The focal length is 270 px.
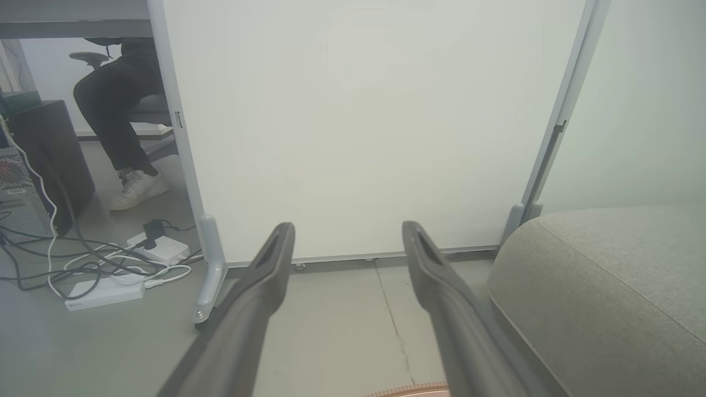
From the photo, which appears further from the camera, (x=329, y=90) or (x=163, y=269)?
(x=163, y=269)

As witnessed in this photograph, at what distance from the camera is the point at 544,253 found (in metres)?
0.51

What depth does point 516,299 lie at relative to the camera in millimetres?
565

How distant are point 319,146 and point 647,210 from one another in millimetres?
747

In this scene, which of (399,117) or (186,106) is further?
(399,117)

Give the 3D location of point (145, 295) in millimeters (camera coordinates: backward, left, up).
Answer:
(-747, 584, -296)

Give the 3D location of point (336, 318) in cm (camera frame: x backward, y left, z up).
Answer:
(-70.5, 3.9, -33.3)

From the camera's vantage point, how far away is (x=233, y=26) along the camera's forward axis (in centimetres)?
51.3

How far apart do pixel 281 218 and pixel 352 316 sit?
12.76 inches

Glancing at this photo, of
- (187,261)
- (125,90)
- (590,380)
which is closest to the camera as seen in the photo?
(590,380)

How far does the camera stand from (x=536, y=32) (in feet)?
2.04

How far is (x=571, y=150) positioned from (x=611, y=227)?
399mm

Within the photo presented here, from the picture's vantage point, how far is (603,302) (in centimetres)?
39.7

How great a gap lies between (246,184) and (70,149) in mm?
1055

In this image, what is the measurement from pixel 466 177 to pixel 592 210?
0.965 ft

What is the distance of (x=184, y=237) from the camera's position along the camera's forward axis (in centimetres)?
102.1

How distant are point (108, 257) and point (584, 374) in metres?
1.24

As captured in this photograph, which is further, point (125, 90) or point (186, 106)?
point (125, 90)

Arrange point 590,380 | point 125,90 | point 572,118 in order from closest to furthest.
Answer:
point 590,380 < point 572,118 < point 125,90

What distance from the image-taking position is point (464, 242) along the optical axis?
89.5cm

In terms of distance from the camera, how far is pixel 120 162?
3.790 ft

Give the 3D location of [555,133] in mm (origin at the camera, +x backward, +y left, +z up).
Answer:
(-763, -586, 169)

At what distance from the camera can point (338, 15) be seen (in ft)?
1.76
